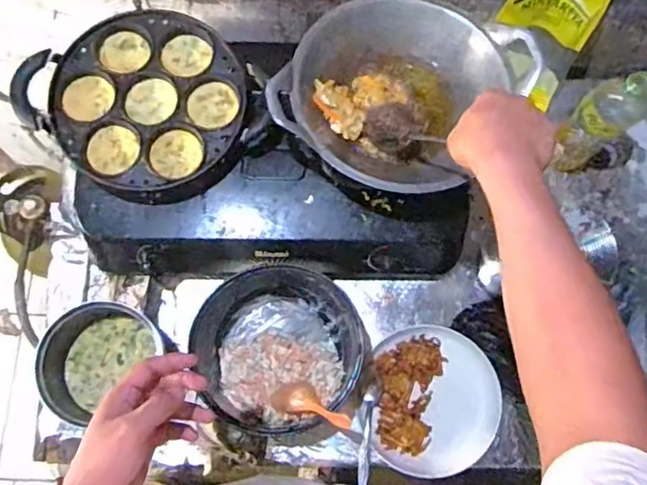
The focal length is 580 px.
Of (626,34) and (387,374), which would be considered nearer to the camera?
(387,374)

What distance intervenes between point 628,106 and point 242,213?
0.581 metres

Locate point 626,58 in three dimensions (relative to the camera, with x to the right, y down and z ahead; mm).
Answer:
(547, -332, 1042)

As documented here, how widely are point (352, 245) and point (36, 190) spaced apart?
0.913 meters

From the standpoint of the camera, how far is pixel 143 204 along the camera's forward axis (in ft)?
2.817

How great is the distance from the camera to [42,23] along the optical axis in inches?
42.31

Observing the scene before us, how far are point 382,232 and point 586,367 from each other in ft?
1.560

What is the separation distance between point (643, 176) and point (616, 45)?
243 millimetres

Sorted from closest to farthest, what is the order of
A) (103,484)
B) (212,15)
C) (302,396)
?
(103,484) < (302,396) < (212,15)

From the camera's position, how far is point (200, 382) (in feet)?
1.809

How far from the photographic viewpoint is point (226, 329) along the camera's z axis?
91.4 centimetres

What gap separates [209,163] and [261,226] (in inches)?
4.70

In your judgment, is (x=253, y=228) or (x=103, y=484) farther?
(x=253, y=228)

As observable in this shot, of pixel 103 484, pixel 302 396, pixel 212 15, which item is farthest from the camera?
pixel 212 15

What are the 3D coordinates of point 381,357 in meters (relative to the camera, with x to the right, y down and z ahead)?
(0.091, 0.179, 0.897)

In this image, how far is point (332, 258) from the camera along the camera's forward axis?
879mm

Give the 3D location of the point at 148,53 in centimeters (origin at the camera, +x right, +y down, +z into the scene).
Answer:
(-26.3, -28.5, 86.6)

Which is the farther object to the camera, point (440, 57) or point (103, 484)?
point (440, 57)

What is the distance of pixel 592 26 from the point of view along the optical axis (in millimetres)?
939

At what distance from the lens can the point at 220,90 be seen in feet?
2.805

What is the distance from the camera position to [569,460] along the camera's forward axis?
380 millimetres

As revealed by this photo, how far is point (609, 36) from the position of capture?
3.383 ft

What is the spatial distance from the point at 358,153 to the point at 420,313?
0.950 feet
